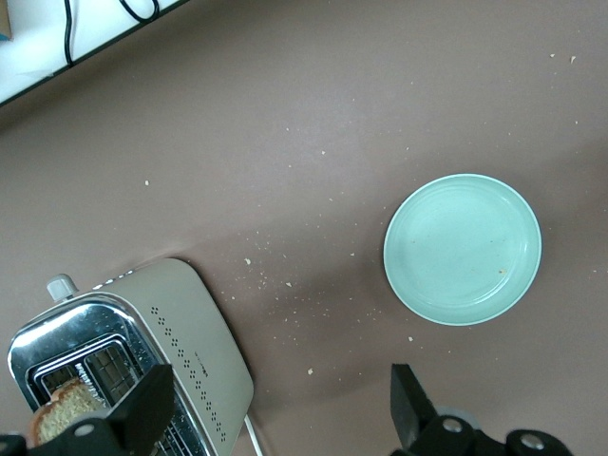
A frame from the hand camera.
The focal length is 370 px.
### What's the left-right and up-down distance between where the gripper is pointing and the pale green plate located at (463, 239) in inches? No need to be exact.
8 right, 1 up

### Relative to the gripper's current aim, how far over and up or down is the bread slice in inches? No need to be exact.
9 left, 5 down

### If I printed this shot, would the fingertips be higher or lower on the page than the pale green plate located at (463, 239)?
lower

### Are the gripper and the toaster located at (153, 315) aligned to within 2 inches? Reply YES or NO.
NO

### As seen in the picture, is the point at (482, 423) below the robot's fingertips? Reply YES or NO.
YES

